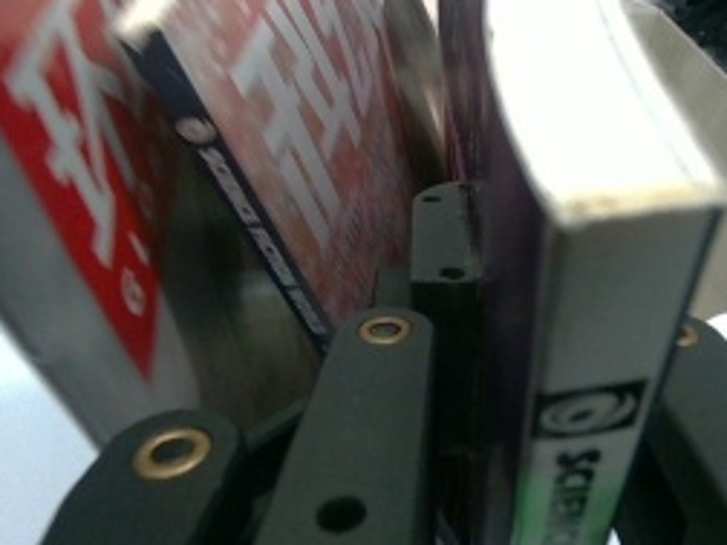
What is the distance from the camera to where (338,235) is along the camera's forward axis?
130mm

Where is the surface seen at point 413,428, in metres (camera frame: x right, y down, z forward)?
(0.005, 0.015, 0.062)

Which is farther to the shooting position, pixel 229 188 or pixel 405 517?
pixel 229 188

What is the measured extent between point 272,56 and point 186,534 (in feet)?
0.271

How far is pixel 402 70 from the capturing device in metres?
0.192

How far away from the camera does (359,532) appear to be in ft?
0.167

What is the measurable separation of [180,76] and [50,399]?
0.974 feet

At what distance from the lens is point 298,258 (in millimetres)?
114

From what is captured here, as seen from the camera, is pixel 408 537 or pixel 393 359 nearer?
pixel 408 537

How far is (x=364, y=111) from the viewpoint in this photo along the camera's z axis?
0.503ft

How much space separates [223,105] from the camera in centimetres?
9.4

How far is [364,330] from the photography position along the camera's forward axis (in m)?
0.079

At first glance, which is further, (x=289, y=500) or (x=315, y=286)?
(x=315, y=286)

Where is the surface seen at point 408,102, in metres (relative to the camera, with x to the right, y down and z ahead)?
(0.014, -0.053, 0.192)

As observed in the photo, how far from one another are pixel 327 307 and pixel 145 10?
0.060 metres

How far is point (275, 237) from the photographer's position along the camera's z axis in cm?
10.8
